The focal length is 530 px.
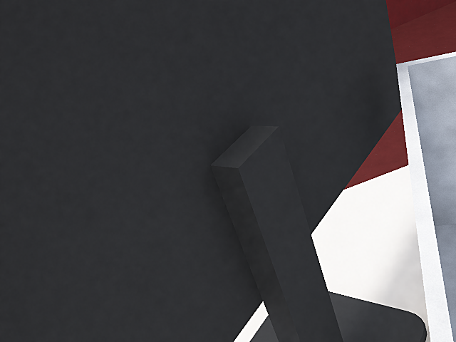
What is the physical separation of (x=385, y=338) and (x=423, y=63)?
0.929 ft

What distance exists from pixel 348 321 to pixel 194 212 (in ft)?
0.925

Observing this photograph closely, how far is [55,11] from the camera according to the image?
0.270m

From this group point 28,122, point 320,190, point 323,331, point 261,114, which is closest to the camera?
point 28,122

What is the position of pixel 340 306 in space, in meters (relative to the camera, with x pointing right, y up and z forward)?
(0.125, -0.149, 0.583)

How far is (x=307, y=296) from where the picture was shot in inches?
17.41

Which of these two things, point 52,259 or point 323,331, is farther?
point 323,331

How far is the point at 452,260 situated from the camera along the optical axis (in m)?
0.598

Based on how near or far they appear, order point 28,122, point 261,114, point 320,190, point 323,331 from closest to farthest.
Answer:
point 28,122
point 261,114
point 323,331
point 320,190

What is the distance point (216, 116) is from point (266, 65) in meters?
0.073

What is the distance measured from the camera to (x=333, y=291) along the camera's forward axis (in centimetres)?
61.8

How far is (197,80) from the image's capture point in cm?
35.6

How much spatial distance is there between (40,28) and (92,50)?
3.2 centimetres

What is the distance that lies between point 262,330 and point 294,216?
22.4 cm

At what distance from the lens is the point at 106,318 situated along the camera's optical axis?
1.024 feet

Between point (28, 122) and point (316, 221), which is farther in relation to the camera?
point (316, 221)

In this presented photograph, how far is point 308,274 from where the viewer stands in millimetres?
441

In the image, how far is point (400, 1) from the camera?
12.195ft

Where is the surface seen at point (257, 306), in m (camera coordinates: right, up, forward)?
(0.024, -0.112, 0.433)

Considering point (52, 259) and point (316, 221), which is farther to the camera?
point (316, 221)

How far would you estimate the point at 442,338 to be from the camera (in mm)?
267

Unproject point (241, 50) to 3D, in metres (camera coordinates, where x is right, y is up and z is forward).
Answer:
(0.010, 0.089, 0.390)

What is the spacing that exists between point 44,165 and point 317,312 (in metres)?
0.283
